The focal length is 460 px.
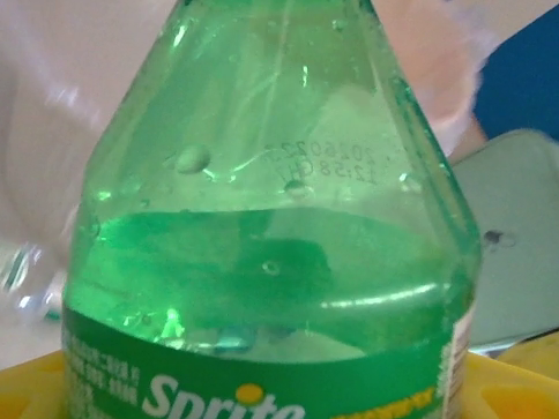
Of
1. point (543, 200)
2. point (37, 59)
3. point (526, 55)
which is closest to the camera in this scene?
point (37, 59)

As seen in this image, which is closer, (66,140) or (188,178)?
(188,178)

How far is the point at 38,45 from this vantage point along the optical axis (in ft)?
0.564

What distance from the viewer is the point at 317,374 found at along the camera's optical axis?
50 millimetres

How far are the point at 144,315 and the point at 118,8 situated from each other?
13.7cm

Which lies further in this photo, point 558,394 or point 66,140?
point 66,140

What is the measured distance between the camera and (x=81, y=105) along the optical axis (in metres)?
0.188

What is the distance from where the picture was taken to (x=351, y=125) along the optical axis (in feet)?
0.215

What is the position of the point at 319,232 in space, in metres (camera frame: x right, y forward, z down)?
(0.005, 0.058, 0.003)

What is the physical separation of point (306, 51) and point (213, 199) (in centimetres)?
2.7

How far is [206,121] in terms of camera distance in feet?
0.211

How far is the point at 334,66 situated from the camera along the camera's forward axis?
6.7cm

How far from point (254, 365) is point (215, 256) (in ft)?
0.046

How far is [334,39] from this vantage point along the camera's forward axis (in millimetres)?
68

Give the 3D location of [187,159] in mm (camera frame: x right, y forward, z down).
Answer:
(-13, 63, -7)

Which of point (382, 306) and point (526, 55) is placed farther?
point (526, 55)

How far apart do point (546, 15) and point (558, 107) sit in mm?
133

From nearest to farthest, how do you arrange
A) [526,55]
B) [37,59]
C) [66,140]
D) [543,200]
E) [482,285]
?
[37,59]
[66,140]
[543,200]
[482,285]
[526,55]

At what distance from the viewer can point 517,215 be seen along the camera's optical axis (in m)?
0.597

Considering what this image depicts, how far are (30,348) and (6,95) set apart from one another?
23.4cm

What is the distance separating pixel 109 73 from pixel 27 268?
206 millimetres

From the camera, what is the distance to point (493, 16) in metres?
0.705

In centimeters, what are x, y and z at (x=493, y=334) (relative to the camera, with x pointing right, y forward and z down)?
(27.6, 60.6, 16.1)
